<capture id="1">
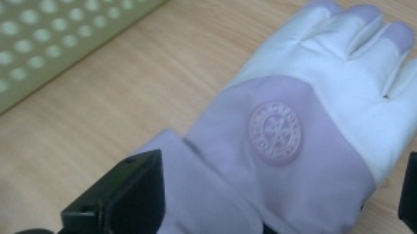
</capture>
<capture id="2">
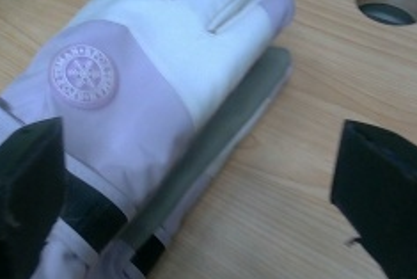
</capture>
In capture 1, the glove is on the right.
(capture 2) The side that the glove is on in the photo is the left.
